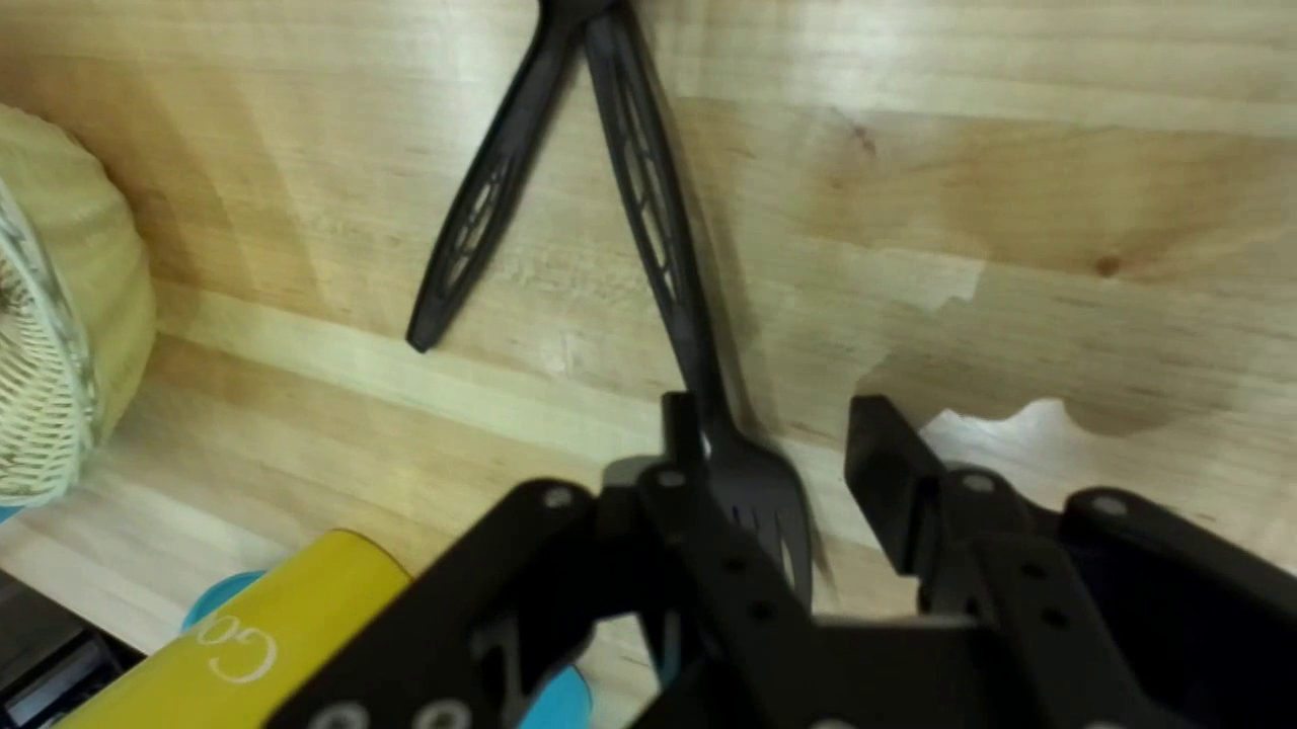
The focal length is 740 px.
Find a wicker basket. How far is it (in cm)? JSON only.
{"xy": [74, 264], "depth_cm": 21.8}
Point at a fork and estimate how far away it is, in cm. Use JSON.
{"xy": [754, 482], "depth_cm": 18.2}
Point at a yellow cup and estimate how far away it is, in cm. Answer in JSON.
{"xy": [218, 679], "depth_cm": 24.2}
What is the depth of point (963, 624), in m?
0.096
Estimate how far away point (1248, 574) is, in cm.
10.3
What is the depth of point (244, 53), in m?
0.198
